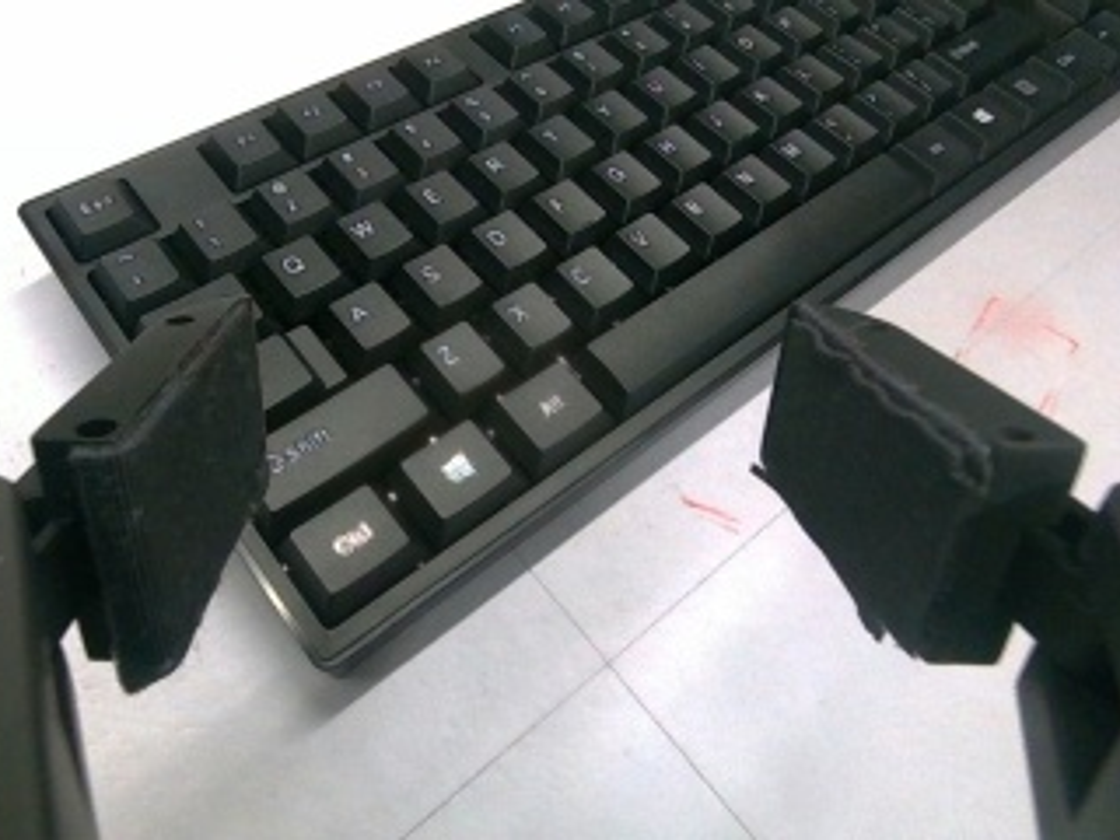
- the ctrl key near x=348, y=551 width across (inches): 0.8
